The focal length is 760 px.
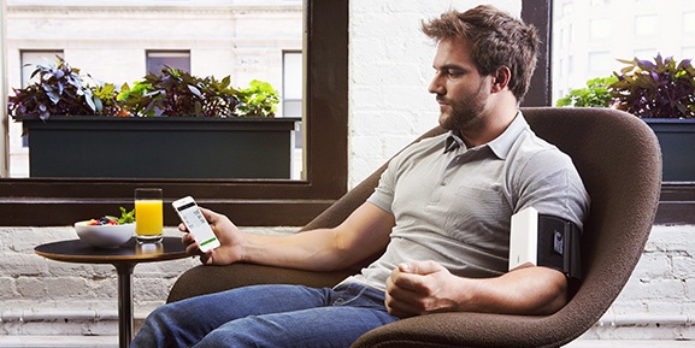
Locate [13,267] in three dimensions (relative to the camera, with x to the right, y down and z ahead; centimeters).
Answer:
(-110, 31, 252)

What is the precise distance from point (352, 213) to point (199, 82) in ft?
3.45

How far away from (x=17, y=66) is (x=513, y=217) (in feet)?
7.00

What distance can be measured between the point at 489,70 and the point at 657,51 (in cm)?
134

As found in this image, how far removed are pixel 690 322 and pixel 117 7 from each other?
2.34 metres

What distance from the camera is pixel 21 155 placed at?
2.70 meters

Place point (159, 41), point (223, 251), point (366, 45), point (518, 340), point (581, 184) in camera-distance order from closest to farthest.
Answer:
point (518, 340), point (581, 184), point (223, 251), point (366, 45), point (159, 41)

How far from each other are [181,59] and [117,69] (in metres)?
0.24

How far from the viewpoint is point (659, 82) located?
2665 millimetres

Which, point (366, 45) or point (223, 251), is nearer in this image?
point (223, 251)

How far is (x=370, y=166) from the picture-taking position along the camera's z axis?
2.45 m

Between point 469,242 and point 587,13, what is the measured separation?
1.45 metres

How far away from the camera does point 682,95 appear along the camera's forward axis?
2.68m

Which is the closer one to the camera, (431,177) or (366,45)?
(431,177)

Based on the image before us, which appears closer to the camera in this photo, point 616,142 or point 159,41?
point 616,142

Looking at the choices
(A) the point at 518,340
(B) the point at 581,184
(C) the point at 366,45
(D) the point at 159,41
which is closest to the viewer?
(A) the point at 518,340

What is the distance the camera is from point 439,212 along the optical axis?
162cm

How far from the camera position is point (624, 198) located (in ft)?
4.73

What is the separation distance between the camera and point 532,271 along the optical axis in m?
1.33

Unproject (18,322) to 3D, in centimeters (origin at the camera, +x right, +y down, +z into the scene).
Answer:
(-109, 49, 253)

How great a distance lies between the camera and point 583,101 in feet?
8.84

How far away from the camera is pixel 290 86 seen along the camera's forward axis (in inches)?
109

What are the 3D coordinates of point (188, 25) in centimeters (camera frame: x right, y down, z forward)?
(-59, -55, 283)
